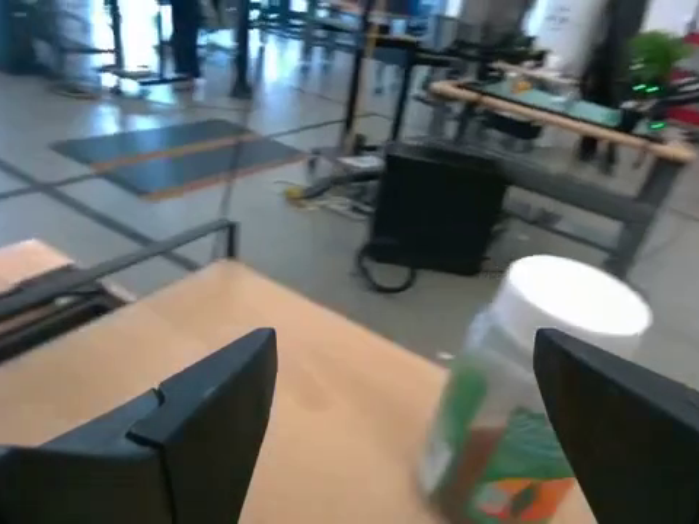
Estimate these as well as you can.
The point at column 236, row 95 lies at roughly 453.6 cm from the camera.
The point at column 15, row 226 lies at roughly 212.6 cm from the camera.
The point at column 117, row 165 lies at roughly 283.7 cm from the camera.
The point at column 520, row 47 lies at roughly 263.7 cm from the camera.
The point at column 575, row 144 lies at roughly 433.6 cm from the camera.
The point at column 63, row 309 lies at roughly 47.8 cm from the camera.
